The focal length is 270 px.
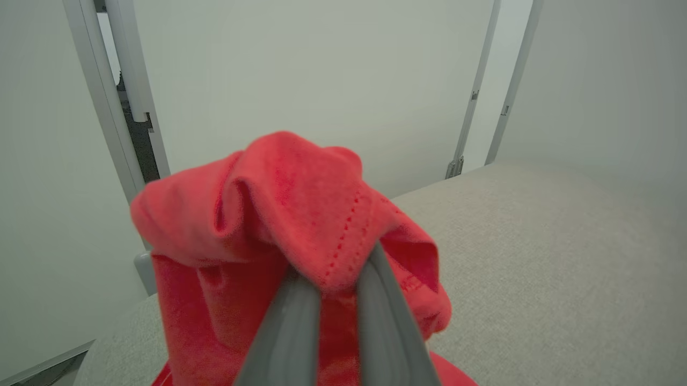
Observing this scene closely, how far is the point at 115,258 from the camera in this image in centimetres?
44.7

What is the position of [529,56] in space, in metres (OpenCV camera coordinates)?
(0.652, -0.467, 0.875)

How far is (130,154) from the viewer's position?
40.8cm

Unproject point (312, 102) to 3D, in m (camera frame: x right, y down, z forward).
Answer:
(-0.061, -0.191, 0.562)

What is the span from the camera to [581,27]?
738 millimetres

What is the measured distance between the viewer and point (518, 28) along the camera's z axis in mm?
905

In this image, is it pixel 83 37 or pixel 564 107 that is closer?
pixel 83 37

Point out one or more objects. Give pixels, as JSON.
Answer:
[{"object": "clothing", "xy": [279, 215]}]

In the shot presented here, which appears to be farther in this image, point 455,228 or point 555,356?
point 455,228

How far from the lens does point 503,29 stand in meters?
0.864

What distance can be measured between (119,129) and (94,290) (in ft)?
0.964

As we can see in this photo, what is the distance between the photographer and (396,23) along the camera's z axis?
0.607 m

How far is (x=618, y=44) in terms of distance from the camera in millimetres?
683

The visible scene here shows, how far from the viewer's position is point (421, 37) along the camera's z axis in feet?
2.194

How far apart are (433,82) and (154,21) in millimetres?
685

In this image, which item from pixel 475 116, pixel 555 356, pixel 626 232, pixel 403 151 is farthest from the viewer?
pixel 475 116

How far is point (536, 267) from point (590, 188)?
38.3 centimetres

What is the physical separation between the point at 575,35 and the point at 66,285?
1.383 metres
